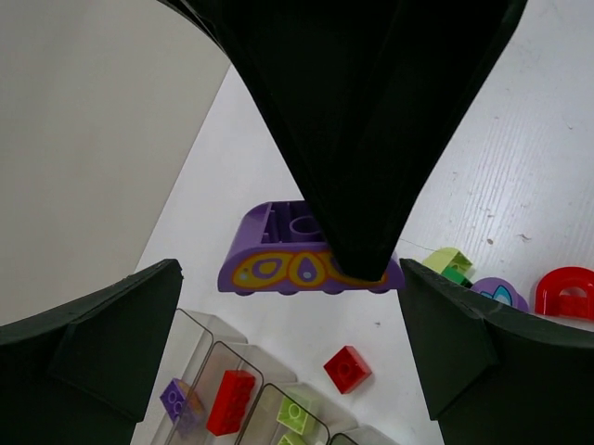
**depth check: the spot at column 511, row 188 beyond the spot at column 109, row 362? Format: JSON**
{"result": true}

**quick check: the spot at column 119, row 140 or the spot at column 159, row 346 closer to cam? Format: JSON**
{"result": "spot at column 159, row 346"}

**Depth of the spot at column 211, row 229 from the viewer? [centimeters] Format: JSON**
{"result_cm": 53.1}

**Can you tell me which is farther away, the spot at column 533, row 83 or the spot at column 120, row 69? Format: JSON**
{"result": "spot at column 120, row 69"}

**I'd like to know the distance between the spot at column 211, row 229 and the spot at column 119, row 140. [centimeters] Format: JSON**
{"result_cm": 18.1}

